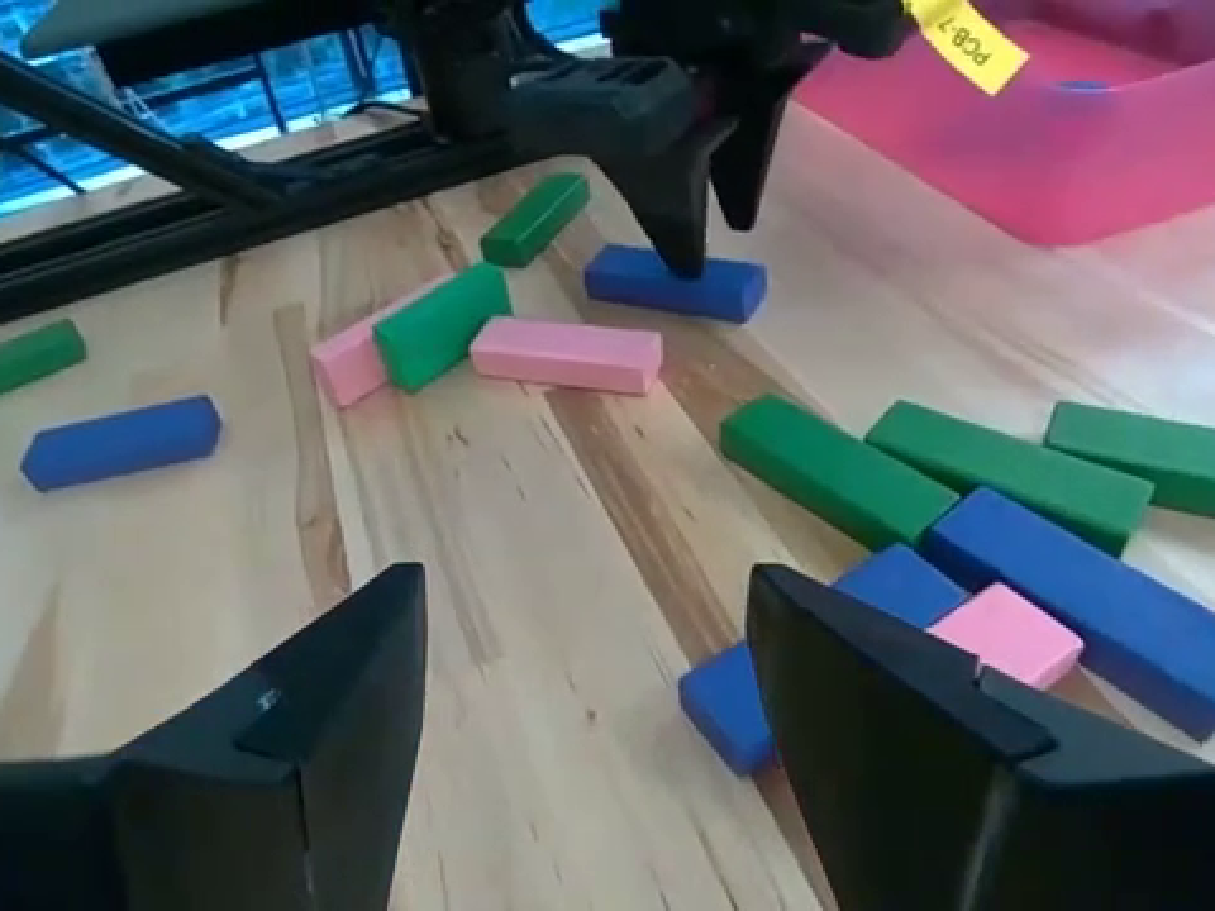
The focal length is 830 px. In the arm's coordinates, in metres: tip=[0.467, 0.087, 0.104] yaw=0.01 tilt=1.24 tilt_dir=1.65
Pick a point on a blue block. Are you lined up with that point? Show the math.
Blue block: pixel (1180, 656)
Spot straight below the gripper: below the image
Error right in the image ≈ 0.120 m
Error up in the image ≈ 0.044 m
Image right, in the arm's axes = (cos(yaw), sin(yaw)) = (cos(0.01), sin(0.01)) = (1.000, 0.010)
Image up, in the arm's axes = (-sin(yaw), cos(yaw)) = (-0.010, 1.000)
Move = error right × image right + error up × image up = 0.120 × (1.000, 0.010) + 0.044 × (-0.010, 1.000) = (0.120, 0.045) m
New position = tip + move = (0.467, 0.087) + (0.120, 0.045) = (0.587, 0.132) m
Distance to move = √(0.120² + 0.045²) = 0.128 m
Lined up (within 0.02 m)? 0.128 ≥ 0.02, so no
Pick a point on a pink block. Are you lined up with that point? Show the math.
Pink block: pixel (1001, 628)
Spot straight below the gripper: below the image
Error right in the image ≈ 0.087 m
Error up in the image ≈ 0.056 m
Image right, in the arm's axes = (cos(yaw), sin(yaw)) = (cos(0.01), sin(0.01)) = (1.000, 0.010)
Image up, in the arm's axes = (-sin(yaw), cos(yaw)) = (-0.010, 1.000)
Move = error right × image right + error up × image up = 0.087 × (1.000, 0.010) + 0.056 × (-0.010, 1.000) = (0.086, 0.057) m
New position = tip + move = (0.467, 0.087) + (0.086, 0.057) = (0.553, 0.144) m
Distance to move = √(0.086² + 0.057²) = 0.103 m
Lined up (within 0.02 m)? 0.103 ≥ 0.02, so no
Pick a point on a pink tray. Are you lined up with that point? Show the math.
Pink tray: pixel (1158, 115)
Spot straight below the gripper: below the image
Error right in the image ≈ 0.211 m
Error up in the image ≈ 0.242 m
Image right, in the arm's axes = (cos(yaw), sin(yaw)) = (cos(0.01), sin(0.01)) = (1.000, 0.010)
Image up, in the arm's axes = (-sin(yaw), cos(yaw)) = (-0.010, 1.000)
Move = error right × image right + error up × image up = 0.211 × (1.000, 0.010) + 0.242 × (-0.010, 1.000) = (0.209, 0.244) m
New position = tip + move = (0.467, 0.087) + (0.209, 0.244) = (0.676, 0.331) m
Distance to move = √(0.209² + 0.244²) = 0.321 m
Lined up (within 0.02 m)? 0.321 ≥ 0.02, so no
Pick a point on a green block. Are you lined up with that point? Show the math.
Green block: pixel (872, 494)
Spot straight below the gripper: below the image
Error right in the image ≈ 0.070 m
Error up in the image ≈ 0.107 m
Image right, in the arm's axes = (cos(yaw), sin(yaw)) = (cos(0.01), sin(0.01)) = (1.000, 0.010)
Image up, in the arm's axes = (-sin(yaw), cos(yaw)) = (-0.010, 1.000)
Move = error right × image right + error up × image up = 0.070 × (1.000, 0.010) + 0.107 × (-0.010, 1.000) = (0.069, 0.108) m
New position = tip + move = (0.467, 0.087) + (0.069, 0.108) = (0.536, 0.195) m
Distance to move = √(0.069² + 0.108²) = 0.128 m
Lined up (within 0.02 m)? 0.128 ≥ 0.02, so no
